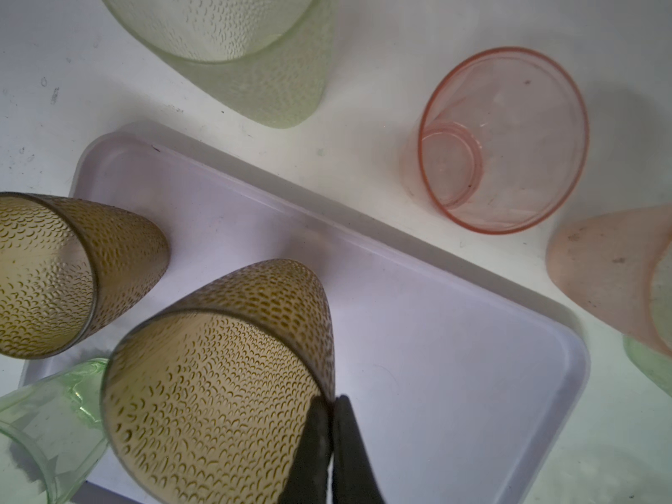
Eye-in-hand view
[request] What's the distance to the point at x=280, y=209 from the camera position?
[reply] About 198 millimetres from the camera.
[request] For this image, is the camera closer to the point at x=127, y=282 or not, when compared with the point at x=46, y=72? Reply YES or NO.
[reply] YES
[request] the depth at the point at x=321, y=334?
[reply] I'd say 107 millimetres.
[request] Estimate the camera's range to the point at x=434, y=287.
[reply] About 207 millimetres from the camera.
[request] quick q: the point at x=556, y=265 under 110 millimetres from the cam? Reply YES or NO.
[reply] NO
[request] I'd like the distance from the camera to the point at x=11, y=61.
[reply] Maybe 187 millimetres.
